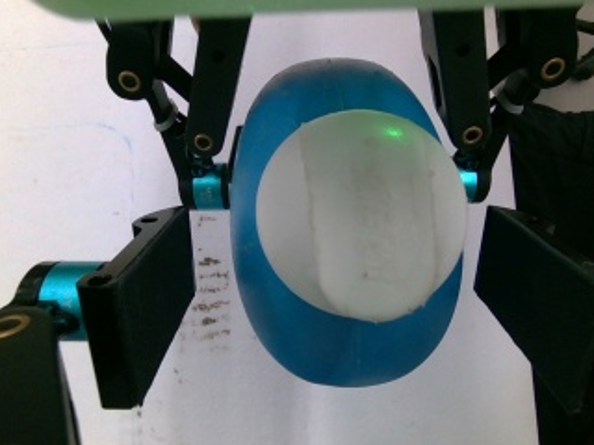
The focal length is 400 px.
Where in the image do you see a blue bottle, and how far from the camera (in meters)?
[344,358], 0.116 meters

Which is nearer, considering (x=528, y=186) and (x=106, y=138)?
(x=106, y=138)

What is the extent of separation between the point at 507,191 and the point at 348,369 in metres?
0.247

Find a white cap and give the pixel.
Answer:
(362, 214)

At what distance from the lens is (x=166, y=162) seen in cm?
32.5

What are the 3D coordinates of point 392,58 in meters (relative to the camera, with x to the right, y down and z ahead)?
(0.077, -0.133, 0.325)

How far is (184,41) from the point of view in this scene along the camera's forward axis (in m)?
0.337

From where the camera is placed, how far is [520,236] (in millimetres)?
91

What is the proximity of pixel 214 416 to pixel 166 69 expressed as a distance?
0.268 meters

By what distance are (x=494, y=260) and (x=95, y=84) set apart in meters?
0.344

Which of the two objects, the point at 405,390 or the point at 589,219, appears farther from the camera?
the point at 589,219

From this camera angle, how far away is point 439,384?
0.294 metres

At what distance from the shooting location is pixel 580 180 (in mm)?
402

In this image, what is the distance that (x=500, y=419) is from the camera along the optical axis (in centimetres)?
28.9

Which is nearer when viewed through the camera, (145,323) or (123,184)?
(145,323)

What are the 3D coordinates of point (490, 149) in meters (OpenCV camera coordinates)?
(0.060, -0.023, 0.123)

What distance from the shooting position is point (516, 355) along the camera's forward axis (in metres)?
0.293

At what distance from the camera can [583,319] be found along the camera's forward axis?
0.240 feet

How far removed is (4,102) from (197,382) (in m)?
0.284
